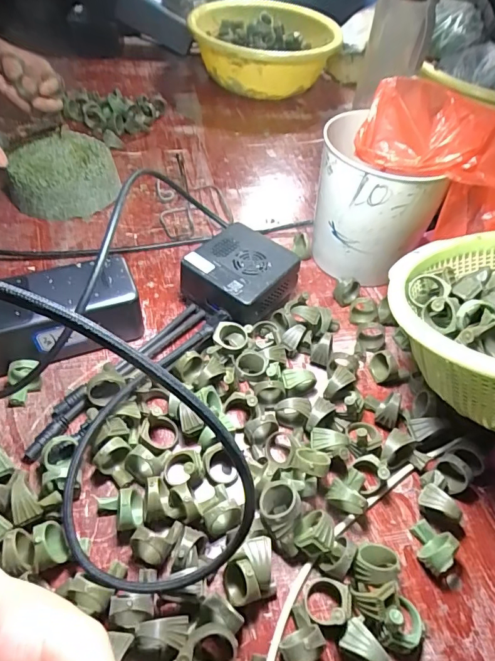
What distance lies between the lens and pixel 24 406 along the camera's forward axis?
1.041 feet

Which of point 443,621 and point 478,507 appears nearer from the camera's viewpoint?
point 443,621

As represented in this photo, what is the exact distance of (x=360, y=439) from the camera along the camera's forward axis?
302mm

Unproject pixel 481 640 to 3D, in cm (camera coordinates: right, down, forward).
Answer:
(13.1, 17.4, 24.7)

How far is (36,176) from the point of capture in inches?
16.54

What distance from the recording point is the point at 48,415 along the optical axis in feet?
1.035

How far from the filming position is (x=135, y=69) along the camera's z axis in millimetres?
659

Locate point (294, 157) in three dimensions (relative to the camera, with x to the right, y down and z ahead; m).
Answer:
(0.061, -0.227, 0.580)

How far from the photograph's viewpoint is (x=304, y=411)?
310mm

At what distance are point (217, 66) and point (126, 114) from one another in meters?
0.184

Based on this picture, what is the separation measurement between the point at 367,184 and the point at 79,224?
281mm

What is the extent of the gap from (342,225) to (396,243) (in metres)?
0.050

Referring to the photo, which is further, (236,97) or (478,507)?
(236,97)

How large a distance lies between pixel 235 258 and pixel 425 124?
214 millimetres

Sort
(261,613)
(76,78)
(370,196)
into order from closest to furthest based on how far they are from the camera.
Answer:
(261,613)
(370,196)
(76,78)

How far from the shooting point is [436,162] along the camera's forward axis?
0.338 metres

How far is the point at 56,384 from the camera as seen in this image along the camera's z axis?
333 mm

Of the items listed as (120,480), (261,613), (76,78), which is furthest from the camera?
(76,78)

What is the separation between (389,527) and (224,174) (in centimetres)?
42.1

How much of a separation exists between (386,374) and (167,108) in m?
0.471

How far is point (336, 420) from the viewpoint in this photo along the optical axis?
0.323 m

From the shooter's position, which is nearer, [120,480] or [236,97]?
[120,480]

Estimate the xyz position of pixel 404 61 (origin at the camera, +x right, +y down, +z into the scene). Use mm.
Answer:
(206, -354, 580)
